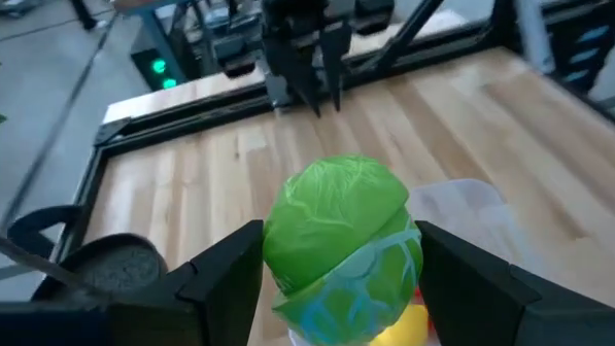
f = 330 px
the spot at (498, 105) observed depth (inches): 18.6
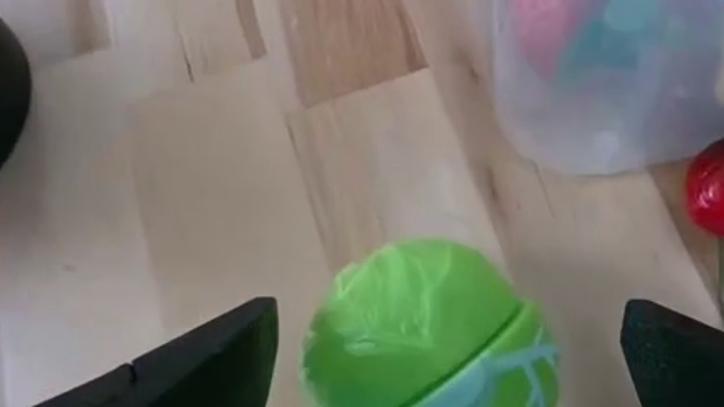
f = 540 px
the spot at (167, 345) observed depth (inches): 3.2
